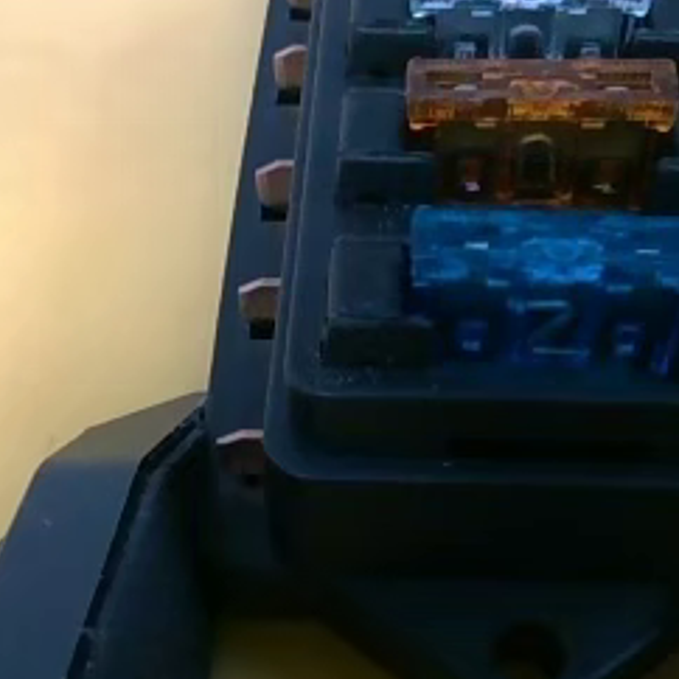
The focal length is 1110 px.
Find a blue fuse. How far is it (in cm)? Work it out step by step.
Position in the image: (520, 284)
Edges: (557, 362), (566, 211)
Apparent size = √((566 − 557)² + (362 − 211)²) = 151 px
Actual size ≈ 1.1 cm
Distance = focal length × actual size / apparent size = 1110 × 1.1 / 151 = 8.1 cm
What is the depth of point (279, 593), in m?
0.08
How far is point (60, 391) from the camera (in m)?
0.10
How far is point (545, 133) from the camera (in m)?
0.09
